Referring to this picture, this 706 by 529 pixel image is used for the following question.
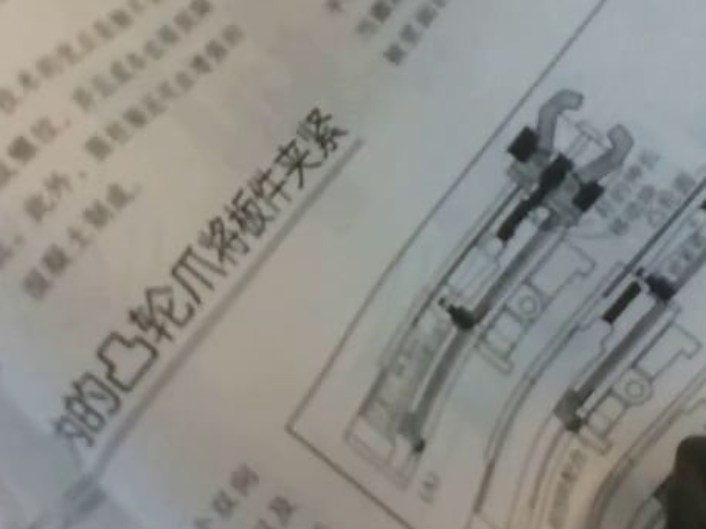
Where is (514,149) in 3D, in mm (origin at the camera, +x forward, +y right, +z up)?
(171, 29, 21)

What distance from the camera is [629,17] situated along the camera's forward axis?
0.13 metres

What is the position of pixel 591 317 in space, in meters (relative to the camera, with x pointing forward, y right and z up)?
(0.173, 0.044, -0.010)

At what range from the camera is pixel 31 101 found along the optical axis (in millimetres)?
130

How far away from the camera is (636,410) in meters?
0.17

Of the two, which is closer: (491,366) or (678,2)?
(678,2)

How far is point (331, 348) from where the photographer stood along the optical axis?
6.69 inches

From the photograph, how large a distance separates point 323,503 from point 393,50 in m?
0.08

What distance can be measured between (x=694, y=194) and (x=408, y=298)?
0.06 metres

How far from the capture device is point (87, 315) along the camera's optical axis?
0.578 feet

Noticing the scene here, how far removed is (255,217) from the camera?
0.564 feet

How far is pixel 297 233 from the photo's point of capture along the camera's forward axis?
17.2cm

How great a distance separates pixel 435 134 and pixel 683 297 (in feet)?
0.18

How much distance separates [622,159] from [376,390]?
62 millimetres

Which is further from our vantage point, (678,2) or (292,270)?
(292,270)

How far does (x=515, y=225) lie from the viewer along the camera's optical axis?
17.2 cm

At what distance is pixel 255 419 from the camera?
167 millimetres

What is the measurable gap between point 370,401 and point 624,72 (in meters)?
0.07

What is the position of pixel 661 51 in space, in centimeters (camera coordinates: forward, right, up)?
(12.8, 4.2, 2.9)
